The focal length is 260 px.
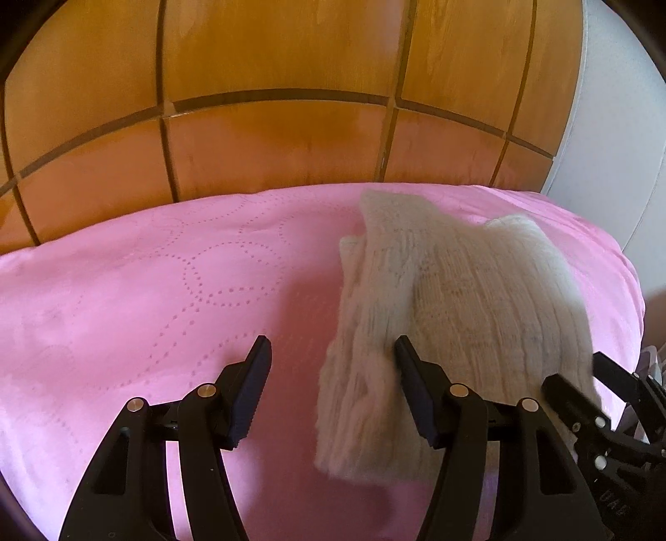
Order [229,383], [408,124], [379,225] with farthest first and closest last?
[408,124] → [379,225] → [229,383]

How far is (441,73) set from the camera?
1.158 ft

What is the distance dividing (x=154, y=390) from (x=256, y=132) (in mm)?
381

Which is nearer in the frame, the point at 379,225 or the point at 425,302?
the point at 425,302

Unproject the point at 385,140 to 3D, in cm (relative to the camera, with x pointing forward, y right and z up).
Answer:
(43.7, 9.8, 26.1)

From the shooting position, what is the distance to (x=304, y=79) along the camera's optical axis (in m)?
0.313

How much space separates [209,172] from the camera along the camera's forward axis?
370mm

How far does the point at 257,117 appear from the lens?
337mm

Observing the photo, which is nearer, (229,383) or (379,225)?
(229,383)

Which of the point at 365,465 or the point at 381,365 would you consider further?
the point at 381,365

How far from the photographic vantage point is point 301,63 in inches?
11.47

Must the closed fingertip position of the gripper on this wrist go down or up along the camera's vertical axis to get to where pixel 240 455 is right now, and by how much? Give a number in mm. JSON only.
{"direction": "down", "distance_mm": 79}

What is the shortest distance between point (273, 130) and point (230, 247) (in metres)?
0.226

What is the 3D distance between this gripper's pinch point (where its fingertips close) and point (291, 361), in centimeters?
6.5

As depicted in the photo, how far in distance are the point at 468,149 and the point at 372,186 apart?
0.299 m

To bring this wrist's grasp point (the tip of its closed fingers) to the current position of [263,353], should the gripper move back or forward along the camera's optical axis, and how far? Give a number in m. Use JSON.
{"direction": "back", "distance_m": 0.024}

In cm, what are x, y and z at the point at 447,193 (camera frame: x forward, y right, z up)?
(46.2, 22.6, 16.6)

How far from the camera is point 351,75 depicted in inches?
12.96

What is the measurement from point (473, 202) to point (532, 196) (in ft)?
1.129

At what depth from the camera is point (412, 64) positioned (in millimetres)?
332

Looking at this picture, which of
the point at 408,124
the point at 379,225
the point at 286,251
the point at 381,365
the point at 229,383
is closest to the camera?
the point at 229,383

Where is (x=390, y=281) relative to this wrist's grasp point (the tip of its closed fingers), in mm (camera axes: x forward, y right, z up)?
(29, 36, 32)

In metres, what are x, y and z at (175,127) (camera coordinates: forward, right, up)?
(0.292, -0.246, 0.230)

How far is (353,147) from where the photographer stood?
43.0 centimetres

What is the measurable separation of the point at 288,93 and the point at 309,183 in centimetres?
17.6

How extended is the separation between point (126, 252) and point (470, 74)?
692 mm

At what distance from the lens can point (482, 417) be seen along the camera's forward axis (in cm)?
6.0
